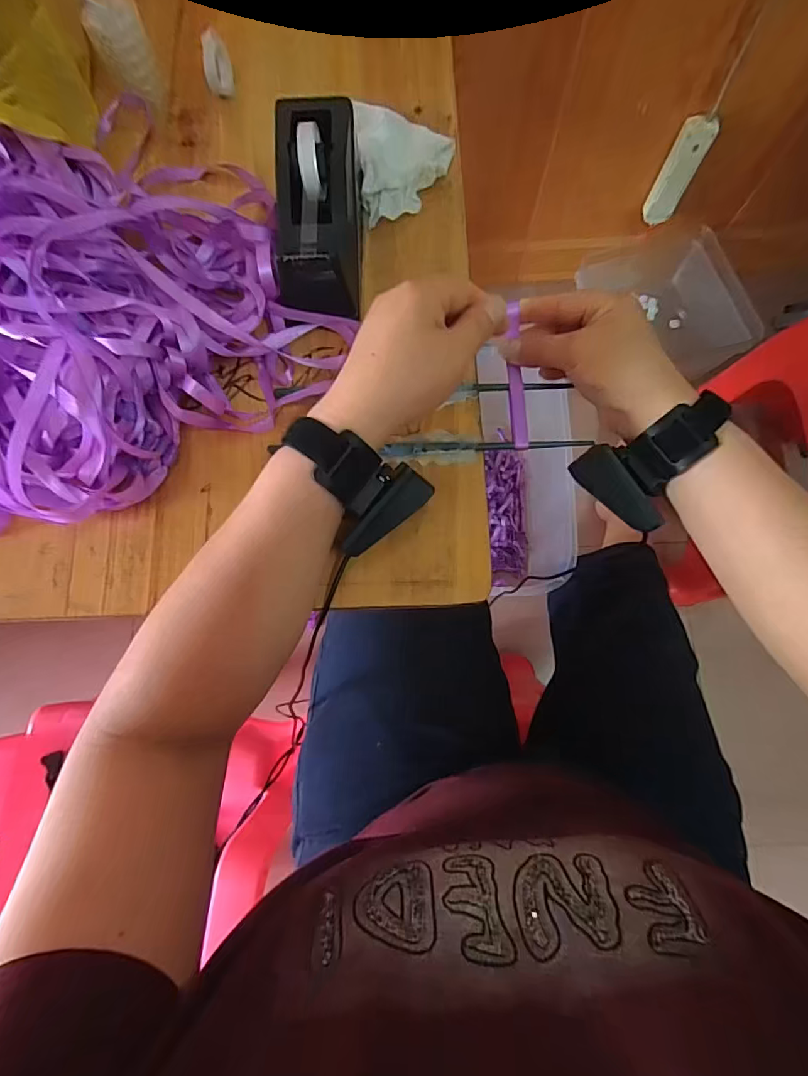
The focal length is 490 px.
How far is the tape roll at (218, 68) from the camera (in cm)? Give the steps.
Edges: (208, 29), (225, 98)
Real span ≈ 6.5 cm
Span in pixels = √((225 - 208)² + (98 - 29)²) = 71 px
Depth = focal length × real span / span in pixels = 490 × 6.5 / 71 = 44.9 cm
